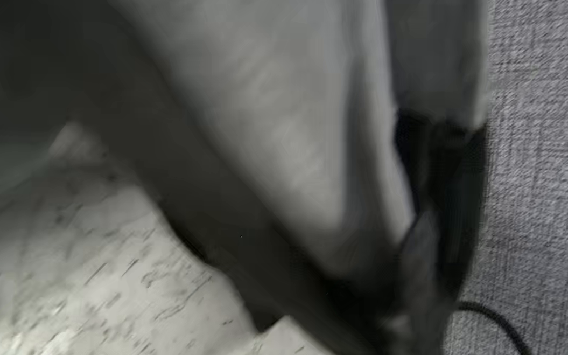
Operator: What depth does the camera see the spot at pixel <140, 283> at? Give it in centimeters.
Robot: 14
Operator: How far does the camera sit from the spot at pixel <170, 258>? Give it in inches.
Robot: 6
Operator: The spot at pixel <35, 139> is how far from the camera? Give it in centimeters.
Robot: 10
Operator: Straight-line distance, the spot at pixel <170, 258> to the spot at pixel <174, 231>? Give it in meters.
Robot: 0.01
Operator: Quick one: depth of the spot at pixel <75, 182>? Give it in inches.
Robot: 4
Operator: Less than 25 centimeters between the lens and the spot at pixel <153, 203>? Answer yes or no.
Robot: yes
